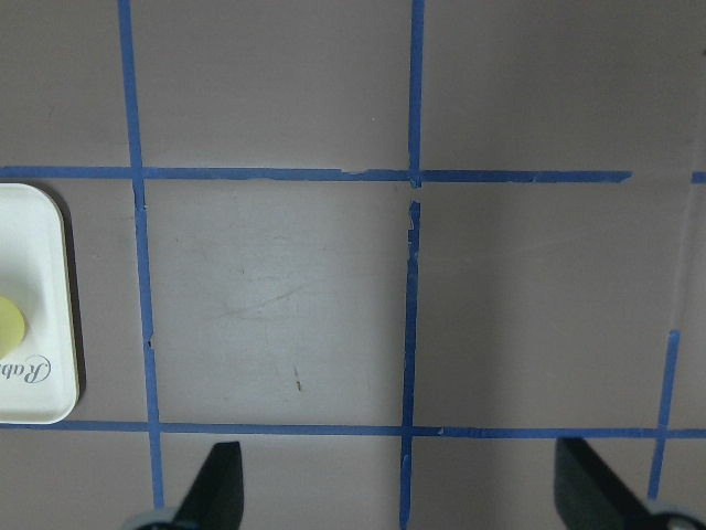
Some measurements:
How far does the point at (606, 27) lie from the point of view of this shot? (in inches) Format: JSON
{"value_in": 16.3}

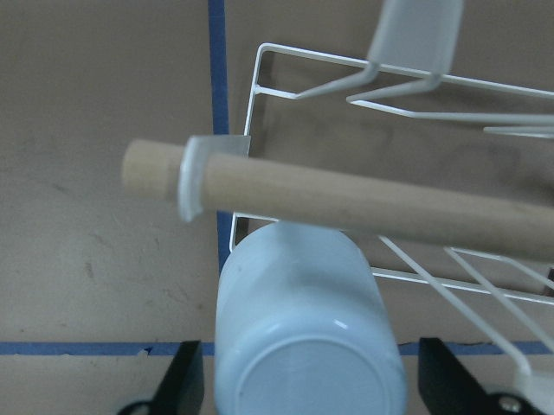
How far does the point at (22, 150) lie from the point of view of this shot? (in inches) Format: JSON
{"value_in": 10.4}

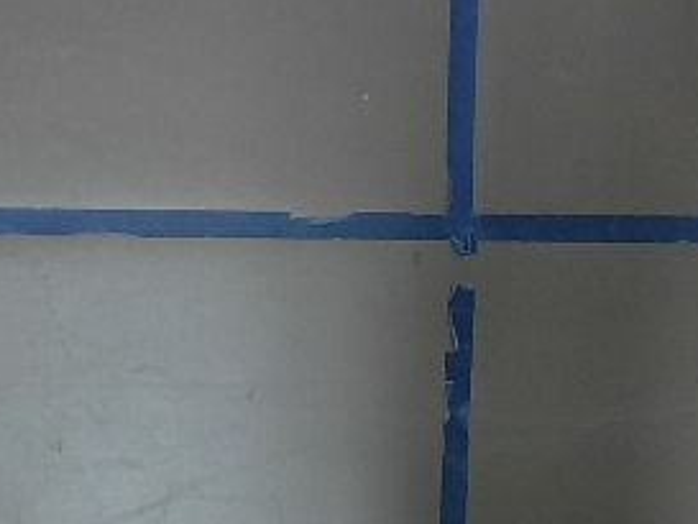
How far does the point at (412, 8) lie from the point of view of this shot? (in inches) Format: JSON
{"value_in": 17.3}

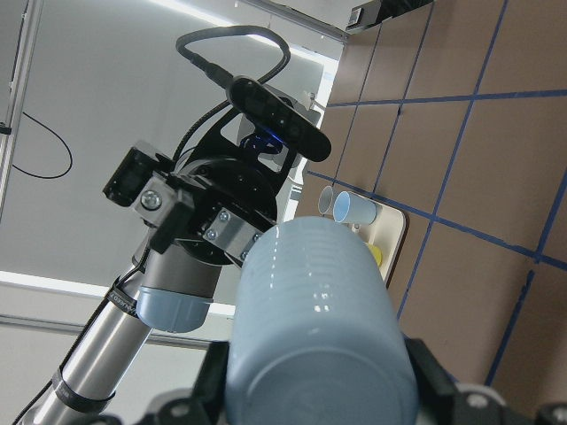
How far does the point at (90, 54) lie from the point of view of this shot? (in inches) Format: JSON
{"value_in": 59.8}

